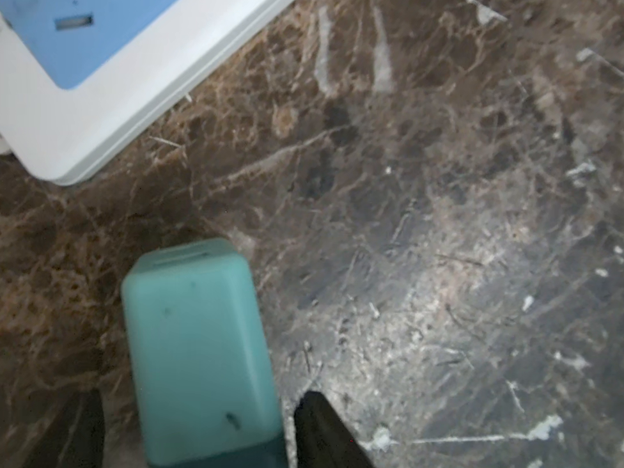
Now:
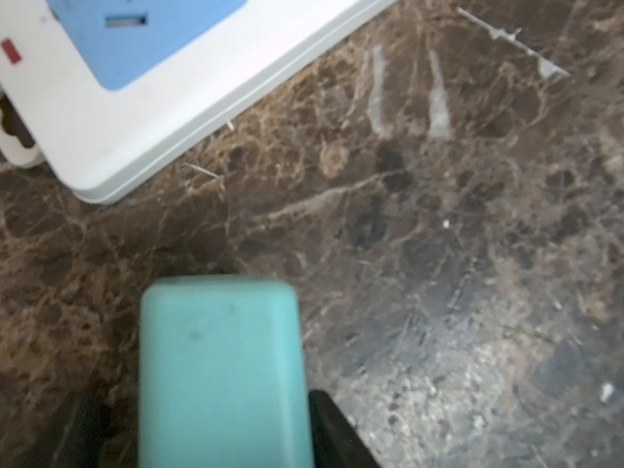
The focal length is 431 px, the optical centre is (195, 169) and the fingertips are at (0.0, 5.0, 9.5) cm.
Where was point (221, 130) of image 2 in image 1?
[180, 103]
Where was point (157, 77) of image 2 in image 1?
[107, 73]
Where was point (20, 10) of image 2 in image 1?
out of view
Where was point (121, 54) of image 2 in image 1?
[73, 54]
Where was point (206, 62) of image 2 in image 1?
[150, 54]
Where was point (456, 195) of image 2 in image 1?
[397, 143]
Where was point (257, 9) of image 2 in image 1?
out of view
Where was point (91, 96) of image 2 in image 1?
[50, 97]
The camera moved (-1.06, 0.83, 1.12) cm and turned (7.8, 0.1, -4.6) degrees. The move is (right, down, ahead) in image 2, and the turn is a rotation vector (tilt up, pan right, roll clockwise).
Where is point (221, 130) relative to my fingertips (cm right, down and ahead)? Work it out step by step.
Match in image 1: (180, 103)
Lens distortion: small
Corrected for the turn = (180, 103) rotated by (-7.8, -0.1, 4.6) degrees = (182, 161)
Disparity in x = 182 - 221 = -39 px
Pixels from centre = 182 - 195 = -13 px
Depth = (focal length * move right - pixels from centre * move ahead) / disparity = (431 * (-1.06) - (-13) * 1.12) / (-39) = (-456.86 - (-14.56)) / (-39) = -442.3 / (-39) = 11.3 cm
Right of the camera = (x - centre x) * depth / focal length = (221 - 195) * 11.3 / 431 = 0.7 cm
Down from the camera = (y - centre y) * depth / focal length = (130 - 169) * 11.3 / 431 = -1.0 cm
From the fingertips = (right, down, depth) - fingertips = (0.7, -1.0, 11.3) - (0.0, 5.0, 9.5) = (0.7, -6.0, 1.8) cm
Is that point where the fingertips would close? no
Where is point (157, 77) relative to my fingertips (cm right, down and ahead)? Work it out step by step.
Match in image 1: (107, 73)
Lens distortion: small
Corrected for the turn = (107, 73) rotated by (-7.8, -0.1, 4.6) degrees = (114, 126)
Disparity in y = 126 - 77 = 49 px
Pixels from centre = 126 - 169 = -43 px
Depth = (focal length * move down - pixels from centre * move ahead) / disparity = (431 * 0.83 - (-43) * 1.12) / 49 = (357.73 - (-48.16)) / 49 = 405.89 / 49 = 8.3 cm
Right of the camera = (x - centre x) * depth / focal length = (157 - 195) * 8.3 / 431 = -0.7 cm
Down from the camera = (y - centre y) * depth / focal length = (77 - 169) * 8.3 / 431 = -1.8 cm
From the fingertips = (right, down, depth) - fingertips = (-0.7, -1.8, 8.3) - (0.0, 5.0, 9.5) = (-0.7, -6.8, -1.2) cm
Is that point where the fingertips would close? no
